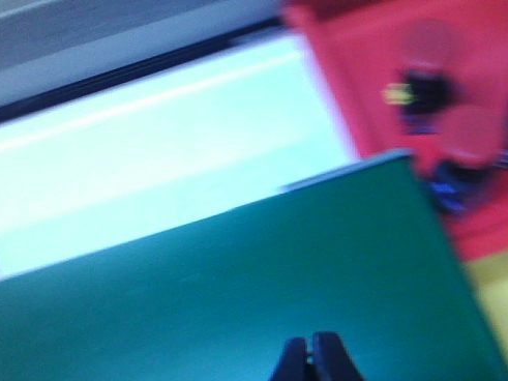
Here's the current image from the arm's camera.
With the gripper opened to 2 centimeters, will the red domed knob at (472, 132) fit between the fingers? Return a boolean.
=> false
